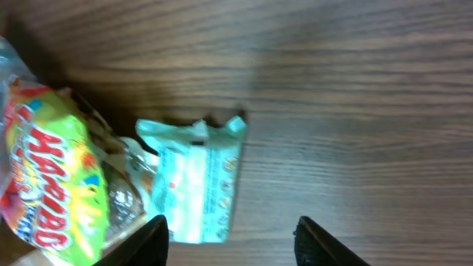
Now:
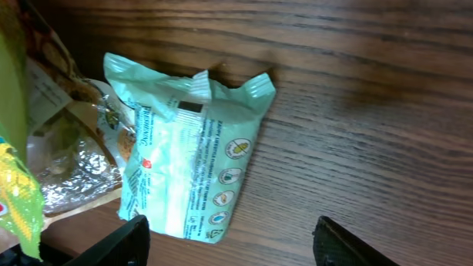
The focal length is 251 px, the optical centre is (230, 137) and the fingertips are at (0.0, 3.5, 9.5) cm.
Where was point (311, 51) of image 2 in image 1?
[262, 100]
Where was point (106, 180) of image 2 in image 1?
[133, 211]
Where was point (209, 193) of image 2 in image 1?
[216, 200]
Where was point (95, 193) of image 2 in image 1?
[124, 224]
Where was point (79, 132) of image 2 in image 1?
[112, 177]
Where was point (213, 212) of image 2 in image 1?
[220, 214]
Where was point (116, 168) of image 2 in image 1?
[140, 200]
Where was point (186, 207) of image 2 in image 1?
[201, 214]
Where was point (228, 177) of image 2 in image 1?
[226, 185]
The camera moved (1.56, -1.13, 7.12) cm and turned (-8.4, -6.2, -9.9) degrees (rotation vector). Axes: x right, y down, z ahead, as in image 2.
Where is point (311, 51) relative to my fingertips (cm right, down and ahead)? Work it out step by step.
Same point in image 1: (262, 100)
Lens distortion: small
Corrected for the turn = (262, 100) rotated by (8.4, 6.2, 9.9) degrees = (301, 69)
Shift in y = 69 - 51 = 18 px
Pixels from centre = 69 - 137 = -68 px
Depth = (focal length · move down - pixels from centre · move ahead) / shift = (251 · (-1.13) - (-68) · 7.12) / 18 = (-283.63 - (-484.16)) / 18 = 200.53 / 18 = 11.1 cm
Right of the camera = (x - centre x) · depth / focal length = (311 - 230) · 11.1 / 251 = 3.6 cm
Down from the camera = (y - centre y) · depth / focal length = (51 - 137) · 11.1 / 251 = -3.8 cm
From the fingertips = (right, down, depth) - fingertips = (3.6, -3.8, 11.1) - (0.0, 3.5, 9.5) = (3.6, -7.3, 1.6) cm
Is that point where the fingertips would close? no
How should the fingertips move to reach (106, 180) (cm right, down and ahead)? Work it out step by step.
Same point in image 1: (133, 211)
Lens distortion: small
Corrected for the turn = (133, 211) rotated by (8.4, 6.2, 9.9) degrees = (158, 156)
Shift in x = 158 - 106 = 52 px
Pixels from centre = 158 - 230 = -72 px
Depth = (focal length · move right - pixels from centre · move ahead) / shift = (251 · 1.56 - (-72) · 7.12) / 52 = (391.56 - (-512.64)) / 52 = 904.2 / 52 = 17.4 cm
Right of the camera = (x - centre x) · depth / focal length = (106 - 230) · 17.4 / 251 = -8.6 cm
Down from the camera = (y - centre y) · depth / focal length = (180 - 137) · 17.4 / 251 = 3.0 cm
From the fingertips = (right, down, depth) - fingertips = (-8.6, 3.0, 17.4) - (0.0, 3.5, 9.5) = (-8.6, -0.5, 7.9) cm
Is that point where the fingertips would close? no
